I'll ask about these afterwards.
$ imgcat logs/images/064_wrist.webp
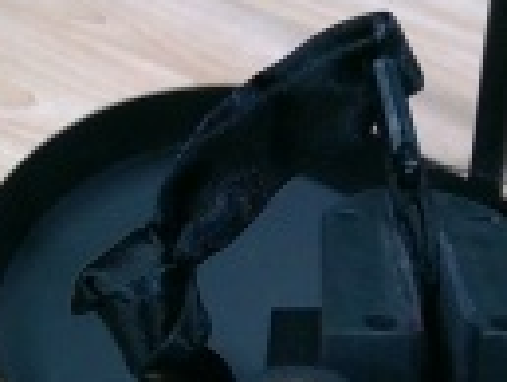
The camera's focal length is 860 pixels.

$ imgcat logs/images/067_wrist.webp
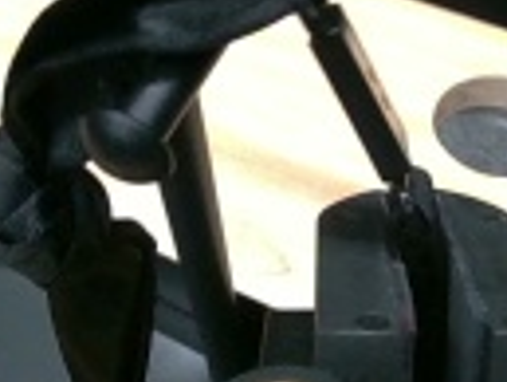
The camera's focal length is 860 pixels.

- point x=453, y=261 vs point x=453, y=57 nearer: Point x=453, y=261
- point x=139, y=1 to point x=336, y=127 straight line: 9.5 in
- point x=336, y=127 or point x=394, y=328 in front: Point x=394, y=328
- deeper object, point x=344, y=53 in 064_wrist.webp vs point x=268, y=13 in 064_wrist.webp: Point x=268, y=13 in 064_wrist.webp
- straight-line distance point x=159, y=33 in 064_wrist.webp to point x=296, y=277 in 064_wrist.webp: 6.7 in
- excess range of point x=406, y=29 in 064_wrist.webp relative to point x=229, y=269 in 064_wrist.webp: 3.8 in
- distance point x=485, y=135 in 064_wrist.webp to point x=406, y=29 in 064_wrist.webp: 6.7 in
